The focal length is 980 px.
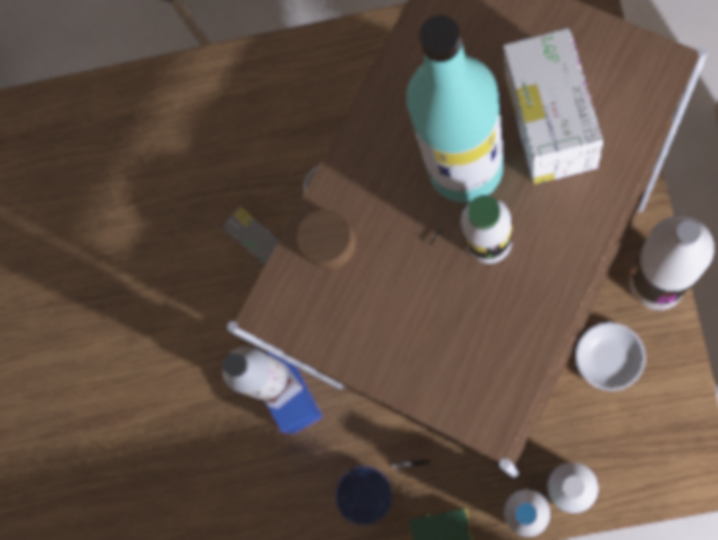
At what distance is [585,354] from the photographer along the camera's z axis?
4.917 feet

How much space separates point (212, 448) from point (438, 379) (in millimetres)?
715

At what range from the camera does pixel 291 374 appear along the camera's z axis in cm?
149.3

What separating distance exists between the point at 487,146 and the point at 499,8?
23.9 cm

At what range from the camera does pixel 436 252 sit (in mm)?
985

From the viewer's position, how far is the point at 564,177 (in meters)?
0.979

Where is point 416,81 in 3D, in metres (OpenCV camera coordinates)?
(0.047, -0.154, 0.799)

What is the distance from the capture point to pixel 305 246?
977mm

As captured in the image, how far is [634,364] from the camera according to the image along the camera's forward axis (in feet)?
4.863

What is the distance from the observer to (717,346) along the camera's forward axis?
2340 mm

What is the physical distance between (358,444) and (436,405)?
0.609m

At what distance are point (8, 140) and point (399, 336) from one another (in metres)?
1.057

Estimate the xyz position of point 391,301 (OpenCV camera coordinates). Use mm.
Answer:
(33, 32, 981)

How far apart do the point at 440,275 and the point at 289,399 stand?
1.900 ft

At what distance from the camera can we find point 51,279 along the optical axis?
5.530 feet

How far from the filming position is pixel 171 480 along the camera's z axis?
157.6cm

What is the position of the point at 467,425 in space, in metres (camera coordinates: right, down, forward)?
(0.105, 0.150, 0.942)
